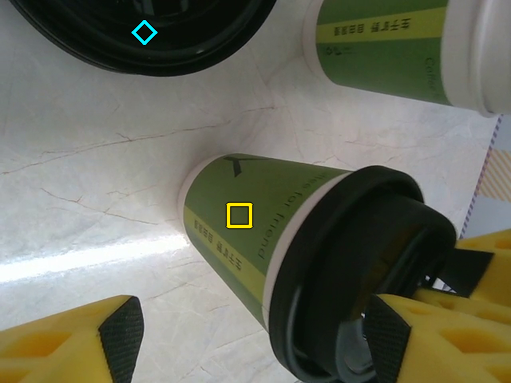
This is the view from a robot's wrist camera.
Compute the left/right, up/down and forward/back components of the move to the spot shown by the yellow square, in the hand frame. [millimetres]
5mm left, 7mm up, 44mm forward

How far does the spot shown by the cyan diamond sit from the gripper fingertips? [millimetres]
99mm

